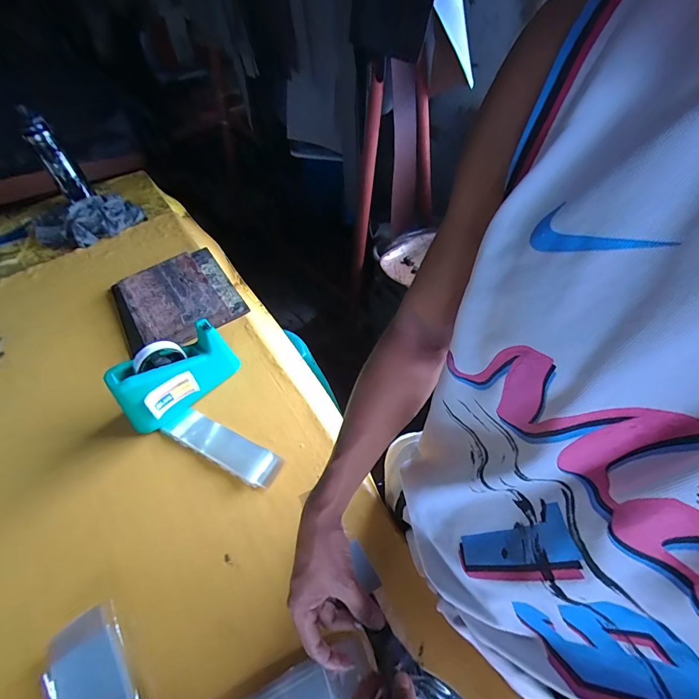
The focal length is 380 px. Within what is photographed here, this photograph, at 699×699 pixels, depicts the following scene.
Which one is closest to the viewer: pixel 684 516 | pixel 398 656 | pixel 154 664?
pixel 684 516

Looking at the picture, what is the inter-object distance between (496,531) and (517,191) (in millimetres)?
236

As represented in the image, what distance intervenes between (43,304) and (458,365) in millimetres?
1044

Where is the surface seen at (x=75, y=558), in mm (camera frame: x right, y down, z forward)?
(-377, 288, 524)

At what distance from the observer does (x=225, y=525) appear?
541 millimetres

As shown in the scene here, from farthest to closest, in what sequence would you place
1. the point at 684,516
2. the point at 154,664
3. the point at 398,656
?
the point at 154,664 → the point at 398,656 → the point at 684,516

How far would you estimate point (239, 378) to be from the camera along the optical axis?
0.719 meters

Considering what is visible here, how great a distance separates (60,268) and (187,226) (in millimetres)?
343

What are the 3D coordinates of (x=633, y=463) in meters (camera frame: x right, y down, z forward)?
(0.141, 0.056, 0.189)

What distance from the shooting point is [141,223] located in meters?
1.098

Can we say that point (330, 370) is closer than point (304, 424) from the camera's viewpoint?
No

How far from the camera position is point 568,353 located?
18.8 centimetres

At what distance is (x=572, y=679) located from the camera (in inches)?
10.11

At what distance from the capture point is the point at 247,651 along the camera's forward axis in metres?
0.450

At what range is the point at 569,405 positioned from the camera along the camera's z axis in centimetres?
19.2

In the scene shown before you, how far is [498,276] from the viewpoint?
221mm

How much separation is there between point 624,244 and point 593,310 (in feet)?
0.099

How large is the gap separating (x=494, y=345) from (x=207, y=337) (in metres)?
0.547

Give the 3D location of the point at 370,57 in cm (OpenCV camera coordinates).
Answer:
(5.3, -75.1, 98.2)

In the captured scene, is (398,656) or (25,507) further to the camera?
(25,507)

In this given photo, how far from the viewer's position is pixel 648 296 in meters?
0.157

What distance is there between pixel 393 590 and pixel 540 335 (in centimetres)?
42.2

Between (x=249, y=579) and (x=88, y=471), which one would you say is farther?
(x=88, y=471)
